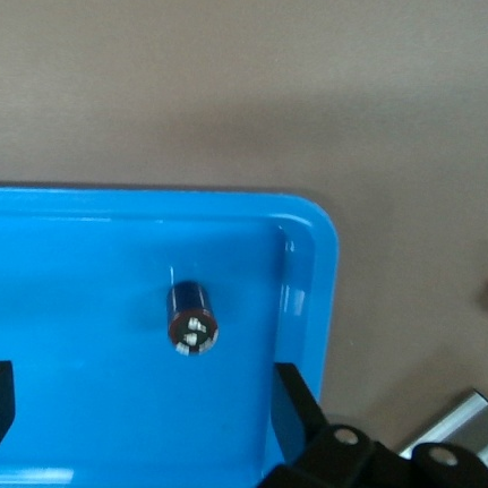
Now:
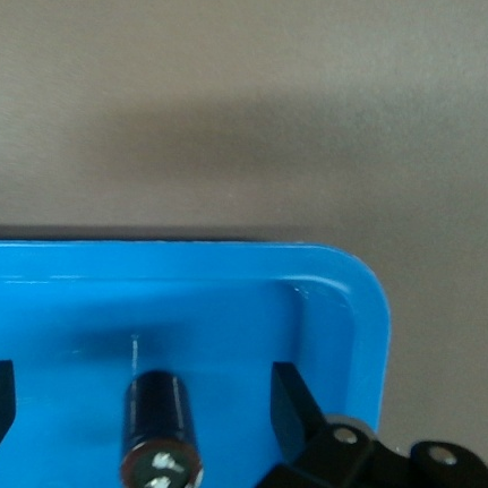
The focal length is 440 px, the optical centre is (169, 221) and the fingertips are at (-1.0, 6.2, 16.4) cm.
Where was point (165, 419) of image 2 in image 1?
[194, 303]
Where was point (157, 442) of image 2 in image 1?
[190, 313]
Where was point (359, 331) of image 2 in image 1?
[318, 250]
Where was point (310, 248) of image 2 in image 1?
[287, 197]
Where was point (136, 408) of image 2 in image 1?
[175, 300]
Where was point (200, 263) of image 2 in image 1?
[214, 206]
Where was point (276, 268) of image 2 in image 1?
[264, 209]
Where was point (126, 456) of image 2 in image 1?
[171, 321]
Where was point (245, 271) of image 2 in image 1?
[243, 211]
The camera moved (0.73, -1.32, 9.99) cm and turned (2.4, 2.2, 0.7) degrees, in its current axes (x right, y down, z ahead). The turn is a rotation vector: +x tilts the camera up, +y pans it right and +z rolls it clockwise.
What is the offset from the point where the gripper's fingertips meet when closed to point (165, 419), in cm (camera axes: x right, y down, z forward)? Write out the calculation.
Match in image 1: (194, 303)
Lens distortion: small
Corrected for the turn = (194, 303) rotated by (-2.4, -2.2, -0.7) degrees = (178, 322)
Disparity in y = 322 - 419 = -97 px
Pixels from centre = 322 - 221 = 101 px
Depth = (focal length * move down - pixels from centre * move ahead) / disparity = (440 * (-1.32) - 101 * 9.99) / (-97) = (-580.8 - 1008.99) / (-97) = -1589.79 / (-97) = 16.4 cm
Right of the camera = (x - centre x) * depth / focal length = (165 - 169) * 16.4 / 440 = -0.1 cm
Down from the camera = (y - centre y) * depth / focal length = (419 - 221) * 16.4 / 440 = 7.4 cm
Offset = (right, down, depth) - fingertips = (-0.1, 7.4, 16.4) - (-1.0, 6.2, 16.4) = (0.9, 1.2, 0.0) cm
If I closed now, would that point be between the fingertips? maybe
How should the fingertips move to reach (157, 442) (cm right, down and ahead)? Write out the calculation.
Match in image 1: (190, 313)
Lens distortion: small
Corrected for the turn = (190, 313) rotated by (-2.4, -2.2, -0.7) degrees = (174, 332)
Disparity in y = 332 - 442 = -110 px
Pixels from centre = 332 - 221 = 111 px
Depth = (focal length * move down - pixels from centre * move ahead) / disparity = (440 * (-1.32) - 111 * 9.99) / (-110) = (-580.8 - 1108.89) / (-110) = -1689.69 / (-110) = 15.4 cm
Right of the camera = (x - centre x) * depth / focal length = (157 - 169) * 15.4 / 440 = -0.4 cm
Down from the camera = (y - centre y) * depth / focal length = (442 - 221) * 15.4 / 440 = 7.7 cm
Offset = (right, down, depth) - fingertips = (-0.4, 7.7, 15.4) - (-1.0, 6.2, 16.4) = (0.6, 1.5, -1.0) cm
If I closed now, would that point be between the fingertips? maybe
